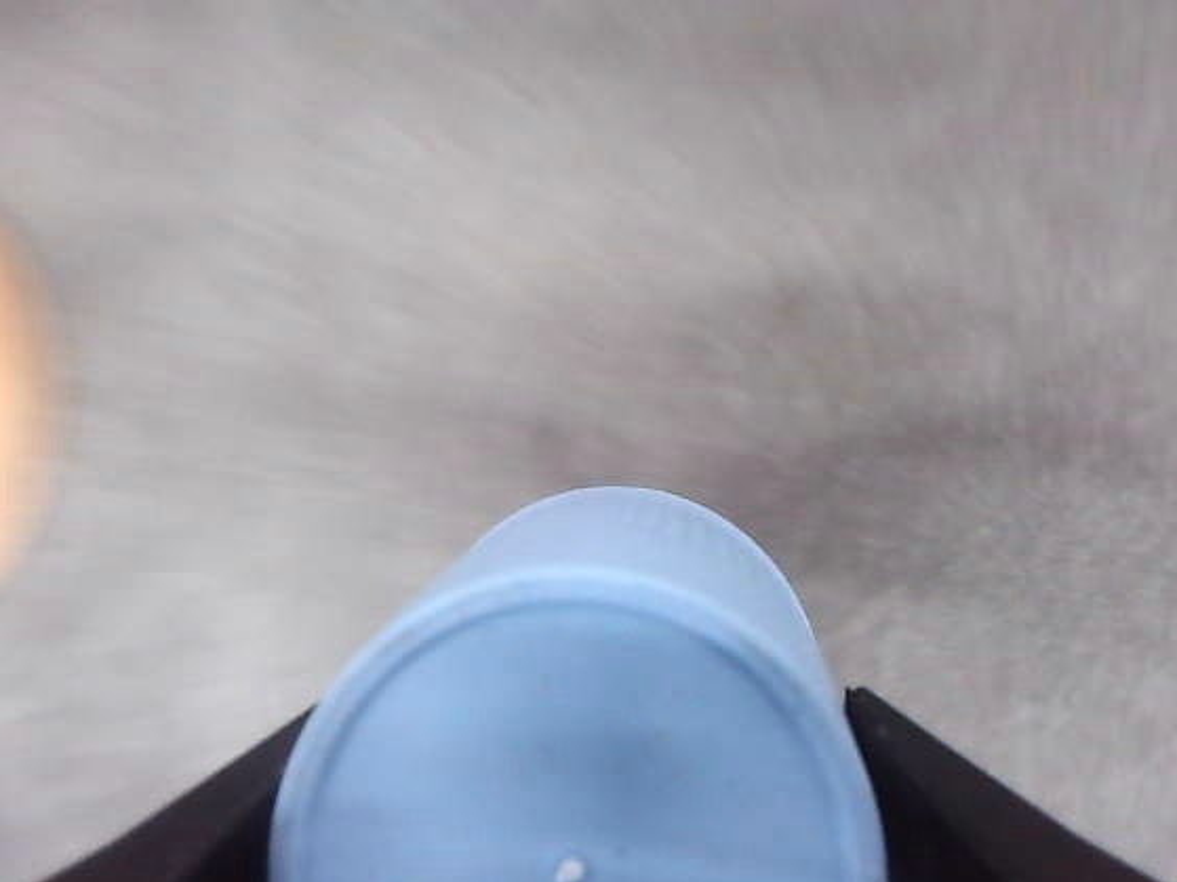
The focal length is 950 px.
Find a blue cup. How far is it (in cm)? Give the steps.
Position in the image: (577, 790)
Opposite edges: (295, 749), (855, 749)
Size in pixels = 855 − 295 = 560 px
True size ≈ 5.2 cm
Depth = focal length × true size ÷ size in pixels = 950 × 5.2 ÷ 560 = 8.8 cm
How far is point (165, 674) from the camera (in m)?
0.264
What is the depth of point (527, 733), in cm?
8.6
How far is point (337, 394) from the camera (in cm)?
26.2
